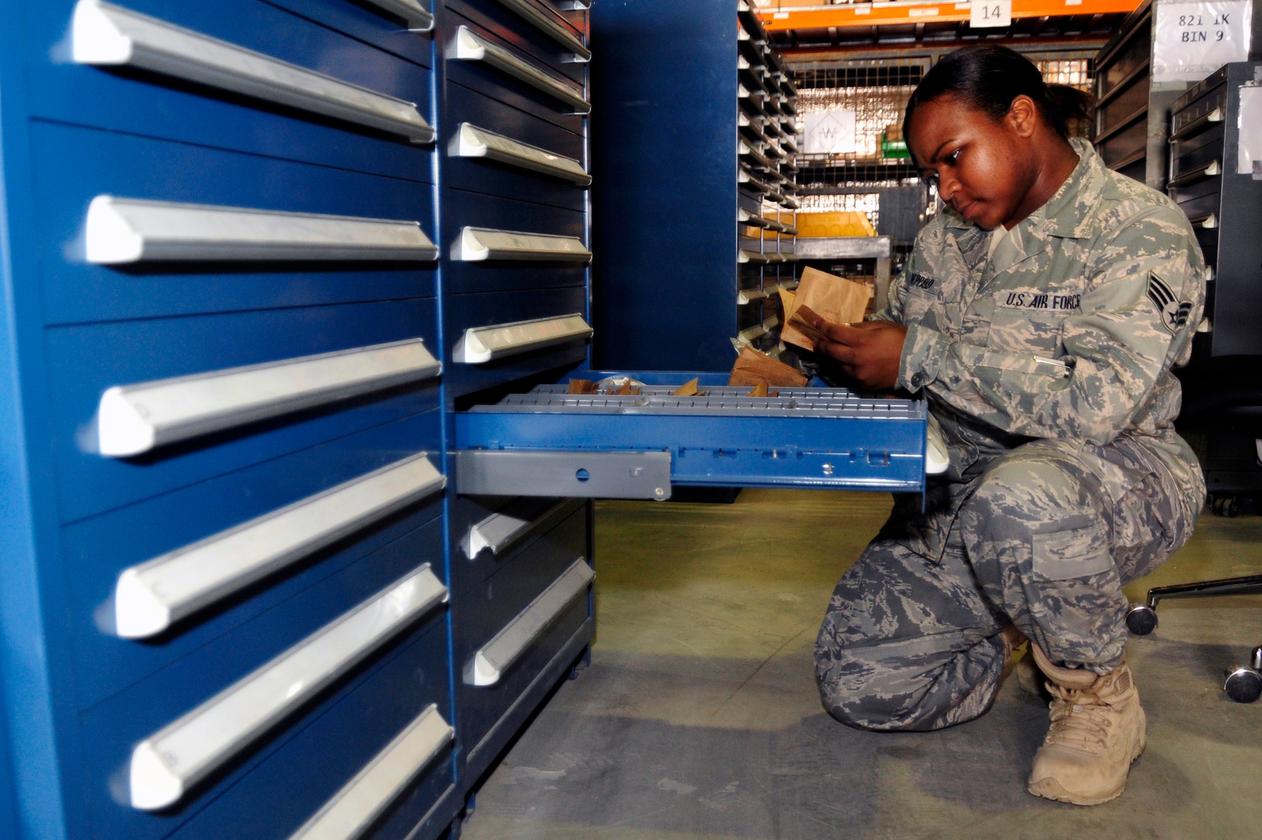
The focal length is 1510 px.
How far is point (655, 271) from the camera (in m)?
3.728
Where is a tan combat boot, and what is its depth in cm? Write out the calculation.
Pixel: (1088, 734)
Edge pixels: (1078, 804), (1095, 674)
Apparent span = sqrt((1095 - 1078)^2 + (804 - 674)^2) = 131 px
Real span ≈ 18.0 cm
Distance from the camera = focal length * real span / apparent span = 1510 * 18.0 / 131 = 207.5 cm
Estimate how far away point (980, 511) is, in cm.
208.6
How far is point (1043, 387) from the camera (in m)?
2.064
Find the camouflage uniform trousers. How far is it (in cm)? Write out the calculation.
Pixel: (997, 584)
Edge pixels: (823, 698), (1167, 474)
Apparent span = sqrt((1167 - 823)^2 + (698 - 474)^2) = 411 px
Real span ≈ 59.1 cm
Distance from the camera = focal length * real span / apparent span = 1510 * 59.1 / 411 = 217.1 cm
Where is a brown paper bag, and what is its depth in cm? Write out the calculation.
Pixel: (824, 303)
Edge pixels: (780, 328), (862, 284)
Apparent span = sqrt((862 - 780)^2 + (328 - 284)^2) = 93 px
Real span ≈ 13.9 cm
Distance from the camera = focal length * real span / apparent span = 1510 * 13.9 / 93 = 225.7 cm
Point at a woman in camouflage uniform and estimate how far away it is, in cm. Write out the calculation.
Pixel: (1023, 431)
Edge pixels: (1030, 791), (1036, 72)
Apparent span = sqrt((1036 - 1030)^2 + (791 - 72)^2) = 719 px
Real span ≈ 102.6 cm
Distance from the camera = focal length * real span / apparent span = 1510 * 102.6 / 719 = 215.5 cm
